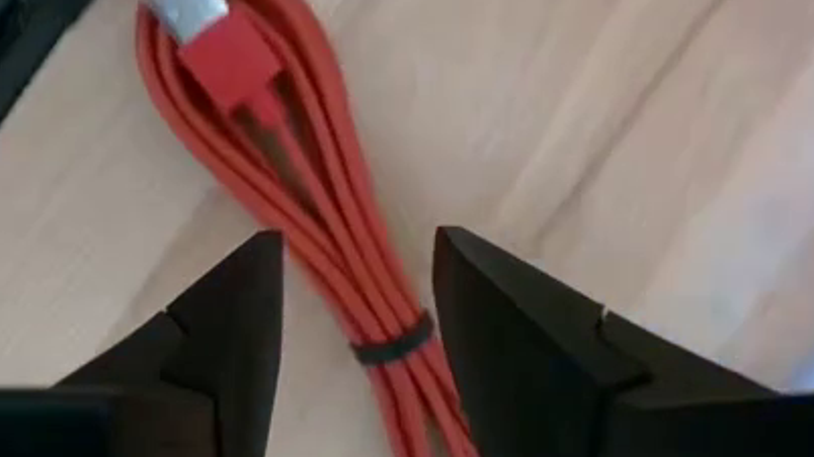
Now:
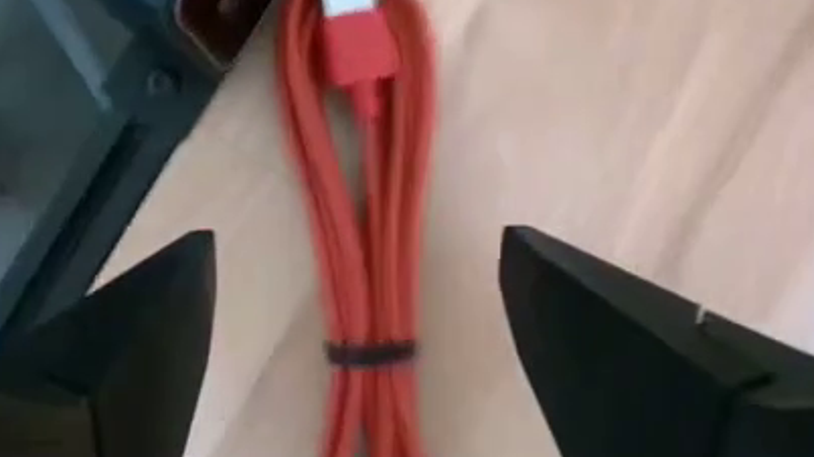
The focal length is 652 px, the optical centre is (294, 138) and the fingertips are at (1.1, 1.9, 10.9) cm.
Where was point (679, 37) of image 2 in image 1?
out of view
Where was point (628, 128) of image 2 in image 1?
[553, 52]
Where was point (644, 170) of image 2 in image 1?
[564, 99]
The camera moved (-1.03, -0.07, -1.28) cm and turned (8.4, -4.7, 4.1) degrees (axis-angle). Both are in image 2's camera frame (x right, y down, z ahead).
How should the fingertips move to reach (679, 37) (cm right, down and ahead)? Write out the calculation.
In image 1: out of view, so can't triangulate
Estimated depth ≈ 15.3 cm
Right of the camera = (x - centre x) × depth / focal length = (679 - 294) × 15.3 / 652 = 9.0 cm
Down from the camera = (y - centre y) × depth / focal length = (37 - 138) × 15.3 / 652 = -2.4 cm
Offset = (right, down, depth) - fingertips = (9.0, -2.4, 15.3) - (1.1, 1.9, 10.9) = (7.9, -4.3, 4.4) cm
Between the fingers? no
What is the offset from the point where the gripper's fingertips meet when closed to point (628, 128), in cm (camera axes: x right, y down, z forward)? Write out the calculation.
In image 1: (553, 52)
Lens distortion: small, but there's too little parallax to triangulate reliably
Estimated depth ≈ 15.2 cm
Right of the camera = (x - centre x) × depth / focal length = (628 - 294) × 15.2 / 652 = 7.8 cm
Down from the camera = (y - centre y) × depth / focal length = (128 - 138) × 15.2 / 652 = -0.2 cm
Offset = (right, down, depth) - fingertips = (7.8, -0.2, 15.2) - (1.1, 1.9, 10.9) = (6.7, -2.1, 4.3) cm
Between the fingers? no
